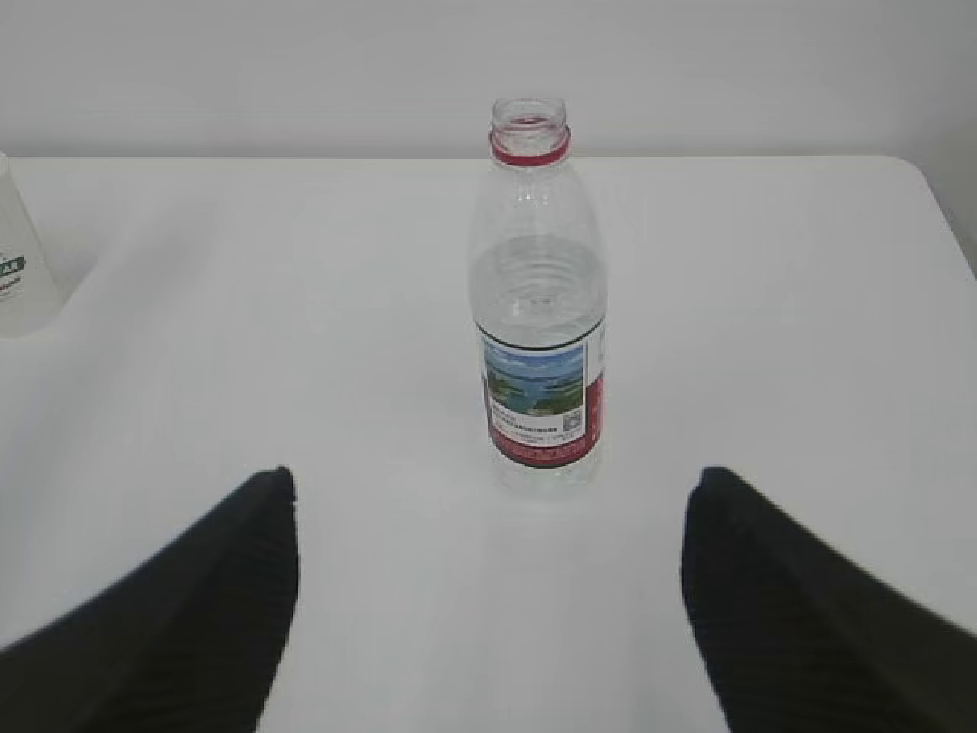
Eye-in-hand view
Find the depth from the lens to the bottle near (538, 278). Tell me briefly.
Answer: 31.8 centimeters or so.
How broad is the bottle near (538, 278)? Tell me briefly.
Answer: Somewhere near 6.0 centimeters.
